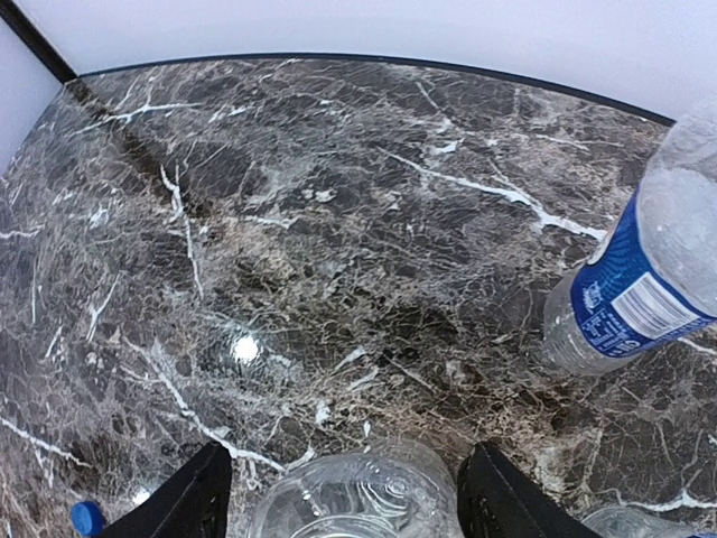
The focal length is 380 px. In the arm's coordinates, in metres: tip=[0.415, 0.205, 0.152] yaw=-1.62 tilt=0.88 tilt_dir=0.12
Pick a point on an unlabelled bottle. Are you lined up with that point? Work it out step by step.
Unlabelled bottle: pixel (359, 503)
Spot straight below the gripper: (395, 444)
Error right in the picture ≈ -0.023 m
Error up in the picture ≈ -0.039 m
Picture right, in the arm's axes = (cos(yaw), sin(yaw)) = (cos(-1.62), sin(-1.62)) = (-0.049, -0.999)
Picture up, in the arm's axes = (-sin(yaw), cos(yaw)) = (0.999, -0.049)
Move = error right · picture right + error up · picture up = -0.023 · (-0.049, -0.999) + (-0.039) · (0.999, -0.049) = (-0.038, 0.025) m
Goal = tip + move = (0.415, 0.205) + (-0.038, 0.025) = (0.377, 0.230) m
Length of the move = √((-0.038)² + 0.025²) = 0.045 m
Lined up (within 0.02 m)? 0.045 ≥ 0.02, so no
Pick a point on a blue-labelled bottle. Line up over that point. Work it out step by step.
Blue-labelled bottle: pixel (634, 286)
Spot straight below the gripper: (395, 444)
Error right in the picture ≈ 0.100 m
Error up in the picture ≈ 0.048 m
Picture right, in the arm's axes = (cos(yaw), sin(yaw)) = (cos(-1.62), sin(-1.62)) = (-0.049, -0.999)
Picture up, in the arm's axes = (-sin(yaw), cos(yaw)) = (0.999, -0.049)
Move = error right · picture right + error up · picture up = 0.100 · (-0.049, -0.999) + 0.048 · (0.999, -0.049) = (0.043, -0.102) m
Goal = tip + move = (0.415, 0.205) + (0.043, -0.102) = (0.458, 0.103) m
Length of the move = √(0.043² + (-0.102)²) = 0.111 m
Lined up already (within 0.02 m)? 0.111 ≥ 0.02, so no
